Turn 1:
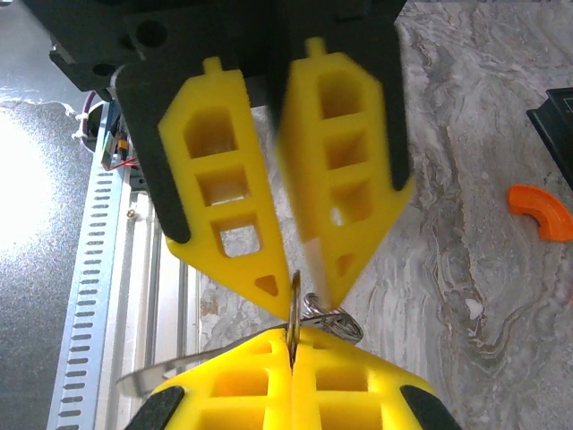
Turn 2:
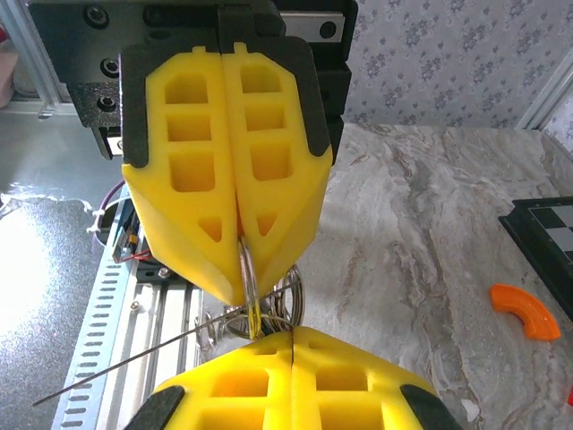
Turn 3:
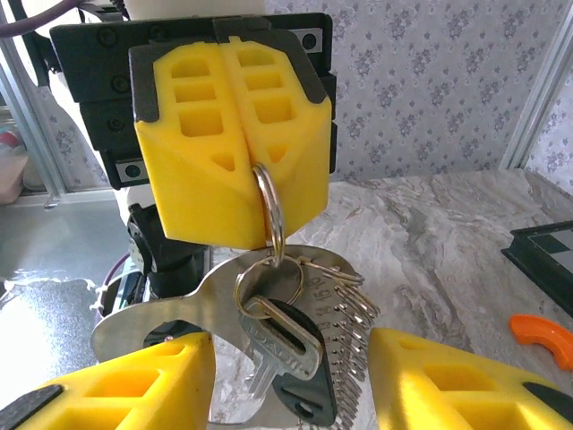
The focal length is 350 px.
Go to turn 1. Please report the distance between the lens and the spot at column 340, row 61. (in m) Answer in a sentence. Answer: The spot at column 340, row 61 is at a depth of 0.080 meters.
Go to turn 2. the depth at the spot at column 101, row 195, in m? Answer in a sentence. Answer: Looking through the camera, the spot at column 101, row 195 is about 0.515 meters away.
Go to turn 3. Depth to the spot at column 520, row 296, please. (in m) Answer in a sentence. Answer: The range from the camera to the spot at column 520, row 296 is 0.490 meters.
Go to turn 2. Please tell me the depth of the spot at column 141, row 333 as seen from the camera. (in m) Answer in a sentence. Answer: The camera depth at the spot at column 141, row 333 is 0.391 meters.
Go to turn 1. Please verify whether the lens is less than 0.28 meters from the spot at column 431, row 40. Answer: no
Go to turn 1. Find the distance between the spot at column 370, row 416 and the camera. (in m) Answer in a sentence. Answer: The distance from the camera to the spot at column 370, row 416 is 0.060 meters.
